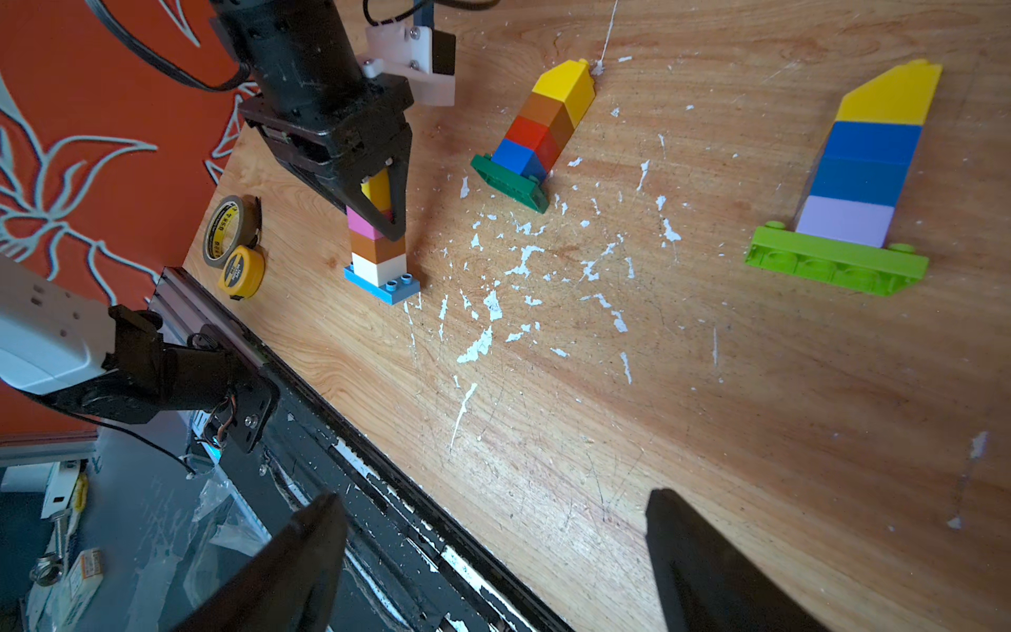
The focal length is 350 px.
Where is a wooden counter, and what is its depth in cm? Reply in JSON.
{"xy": [546, 437], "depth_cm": 24.4}
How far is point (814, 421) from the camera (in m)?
0.183
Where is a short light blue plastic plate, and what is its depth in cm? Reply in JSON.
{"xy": [391, 288], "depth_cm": 30.5}
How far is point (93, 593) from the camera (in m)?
0.475
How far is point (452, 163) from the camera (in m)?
0.340
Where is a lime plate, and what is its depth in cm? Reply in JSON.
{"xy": [838, 262], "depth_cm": 17.6}
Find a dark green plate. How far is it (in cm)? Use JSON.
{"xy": [508, 183], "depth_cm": 26.6}
